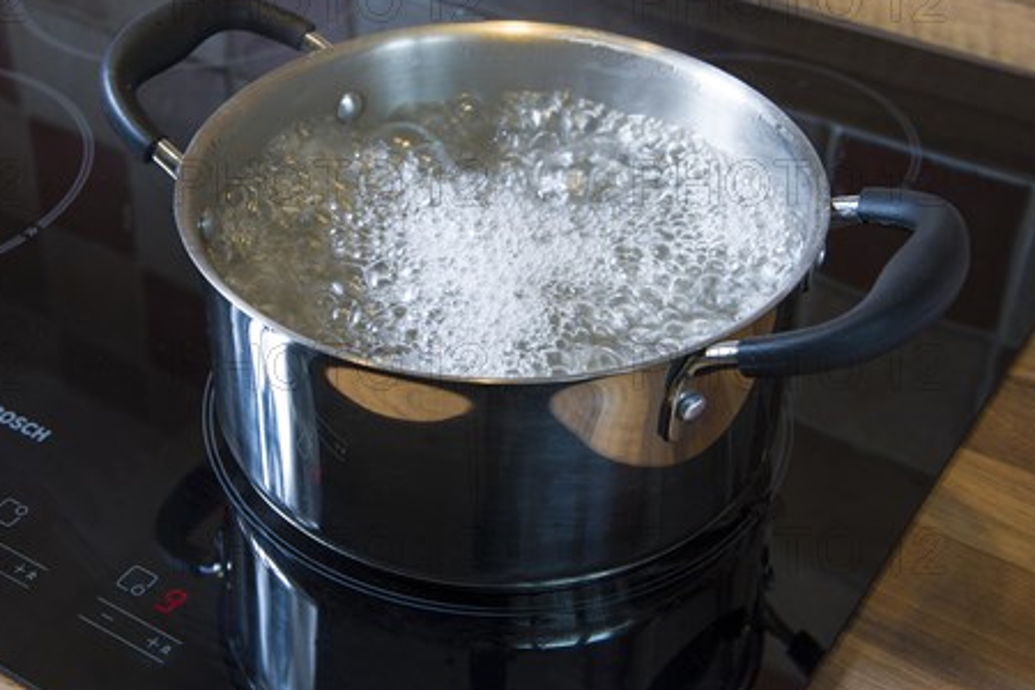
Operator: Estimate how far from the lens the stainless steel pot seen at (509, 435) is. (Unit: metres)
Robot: 0.733 metres
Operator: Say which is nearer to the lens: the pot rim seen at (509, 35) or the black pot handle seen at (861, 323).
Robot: The black pot handle
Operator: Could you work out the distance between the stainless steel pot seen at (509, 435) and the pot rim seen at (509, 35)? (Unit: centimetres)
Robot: 20.6 centimetres
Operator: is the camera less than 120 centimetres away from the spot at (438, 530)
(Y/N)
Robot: Y
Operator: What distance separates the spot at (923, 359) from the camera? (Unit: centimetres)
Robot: 90.0 centimetres
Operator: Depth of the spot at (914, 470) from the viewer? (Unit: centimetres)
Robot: 84.9 centimetres
